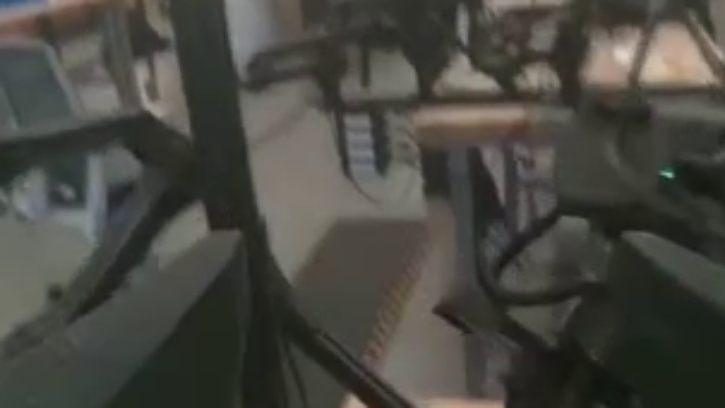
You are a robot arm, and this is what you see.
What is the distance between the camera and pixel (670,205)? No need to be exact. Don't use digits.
Forty-six centimetres

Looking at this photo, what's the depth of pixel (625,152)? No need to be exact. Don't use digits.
Forty-seven centimetres

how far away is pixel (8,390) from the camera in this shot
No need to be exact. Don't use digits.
Six centimetres

